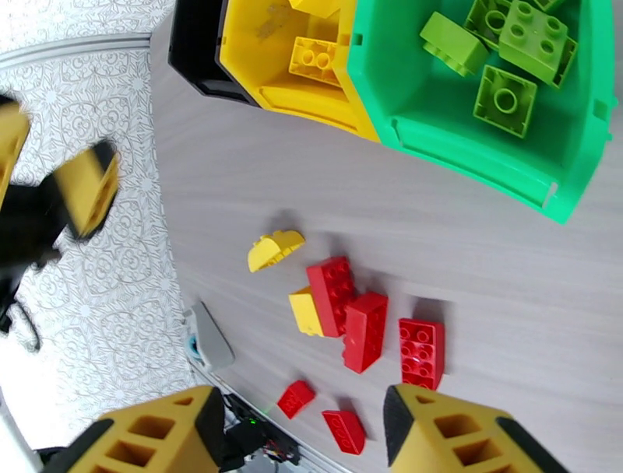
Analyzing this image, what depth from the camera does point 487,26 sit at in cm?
12.6

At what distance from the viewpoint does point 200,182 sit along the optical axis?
44.6 cm

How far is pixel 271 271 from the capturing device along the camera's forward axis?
1.214ft

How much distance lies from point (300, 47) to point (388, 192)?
0.433ft

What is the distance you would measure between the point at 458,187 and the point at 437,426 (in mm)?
164

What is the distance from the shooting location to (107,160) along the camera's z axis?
0.574 ft

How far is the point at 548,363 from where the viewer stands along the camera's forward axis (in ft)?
0.538

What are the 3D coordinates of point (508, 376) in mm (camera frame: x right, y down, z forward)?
(148, 101, 190)

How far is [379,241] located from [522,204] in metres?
0.117

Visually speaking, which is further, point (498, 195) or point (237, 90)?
point (237, 90)

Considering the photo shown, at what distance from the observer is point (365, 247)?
10.37 inches

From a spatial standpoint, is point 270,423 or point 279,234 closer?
point 279,234

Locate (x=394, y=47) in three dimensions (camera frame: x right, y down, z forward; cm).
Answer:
(4.4, -9.8, 14.1)

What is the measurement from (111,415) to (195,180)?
1.414 ft

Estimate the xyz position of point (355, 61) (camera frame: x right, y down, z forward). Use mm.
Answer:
(22, -83, 134)

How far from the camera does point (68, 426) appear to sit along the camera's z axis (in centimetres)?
50.8

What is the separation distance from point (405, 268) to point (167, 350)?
671 millimetres

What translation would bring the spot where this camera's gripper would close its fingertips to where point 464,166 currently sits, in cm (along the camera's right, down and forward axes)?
(8.0, -8.7, 6.5)

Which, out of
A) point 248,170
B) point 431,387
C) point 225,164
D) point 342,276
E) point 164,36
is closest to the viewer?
point 431,387

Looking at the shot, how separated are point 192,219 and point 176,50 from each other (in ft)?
0.921

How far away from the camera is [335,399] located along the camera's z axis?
1.134ft

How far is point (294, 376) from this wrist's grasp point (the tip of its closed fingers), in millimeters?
331

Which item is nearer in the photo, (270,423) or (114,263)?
(270,423)

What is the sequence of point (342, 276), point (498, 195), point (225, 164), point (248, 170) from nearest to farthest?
point (498, 195)
point (342, 276)
point (248, 170)
point (225, 164)

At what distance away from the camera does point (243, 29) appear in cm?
20.1

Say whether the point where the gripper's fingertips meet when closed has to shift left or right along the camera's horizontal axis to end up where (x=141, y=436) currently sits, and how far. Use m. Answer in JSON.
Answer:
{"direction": "left", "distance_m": 0.042}

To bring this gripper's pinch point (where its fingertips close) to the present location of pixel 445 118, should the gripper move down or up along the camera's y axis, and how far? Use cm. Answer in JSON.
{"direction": "up", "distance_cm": 11.6}
